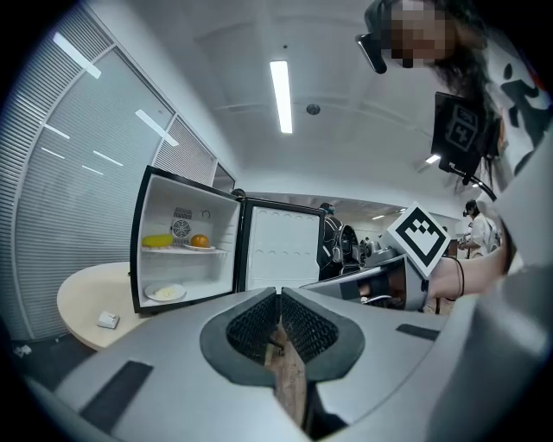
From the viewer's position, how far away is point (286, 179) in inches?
115.65

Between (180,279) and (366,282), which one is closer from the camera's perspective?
(366,282)

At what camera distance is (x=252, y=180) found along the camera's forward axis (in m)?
2.992

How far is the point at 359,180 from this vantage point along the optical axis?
274.0 centimetres

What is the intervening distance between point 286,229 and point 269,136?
303.9 cm

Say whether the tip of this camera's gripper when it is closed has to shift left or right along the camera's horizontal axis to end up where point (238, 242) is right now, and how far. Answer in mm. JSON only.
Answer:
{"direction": "left", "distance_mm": 178}

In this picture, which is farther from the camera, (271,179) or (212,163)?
(271,179)

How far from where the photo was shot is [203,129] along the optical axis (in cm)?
162.4

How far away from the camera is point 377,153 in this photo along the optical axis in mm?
2711

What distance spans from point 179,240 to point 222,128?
2516 mm

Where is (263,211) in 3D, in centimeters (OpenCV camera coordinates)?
(-6.1, -4.8, 58.3)

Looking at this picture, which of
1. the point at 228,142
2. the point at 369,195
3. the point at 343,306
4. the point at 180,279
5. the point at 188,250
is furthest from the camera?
the point at 369,195

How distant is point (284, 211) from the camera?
608 millimetres

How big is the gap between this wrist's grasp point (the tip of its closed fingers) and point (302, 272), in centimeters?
53.2

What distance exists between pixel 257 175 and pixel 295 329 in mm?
3181

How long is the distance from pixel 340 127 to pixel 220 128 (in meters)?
2.462

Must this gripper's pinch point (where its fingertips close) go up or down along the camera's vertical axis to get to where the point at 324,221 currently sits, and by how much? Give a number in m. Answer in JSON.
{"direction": "up", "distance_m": 0.055}

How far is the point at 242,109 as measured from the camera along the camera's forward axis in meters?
2.027

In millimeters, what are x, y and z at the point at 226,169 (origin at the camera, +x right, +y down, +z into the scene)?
(-1053, -1088, 2506)

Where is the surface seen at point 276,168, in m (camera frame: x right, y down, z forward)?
(-0.034, -1.266, 2.972)

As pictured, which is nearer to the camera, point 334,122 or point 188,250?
point 188,250

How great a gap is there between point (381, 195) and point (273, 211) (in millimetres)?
3347

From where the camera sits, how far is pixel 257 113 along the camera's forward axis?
2.159 meters

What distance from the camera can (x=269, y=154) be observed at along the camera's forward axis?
3020 millimetres

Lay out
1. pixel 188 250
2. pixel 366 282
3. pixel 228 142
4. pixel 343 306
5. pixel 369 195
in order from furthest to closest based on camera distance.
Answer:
pixel 369 195 > pixel 228 142 > pixel 188 250 > pixel 366 282 > pixel 343 306

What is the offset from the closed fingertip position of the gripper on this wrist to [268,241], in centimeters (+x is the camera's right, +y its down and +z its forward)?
(-4.9, 3.4, 46.5)

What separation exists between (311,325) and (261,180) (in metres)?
3.117
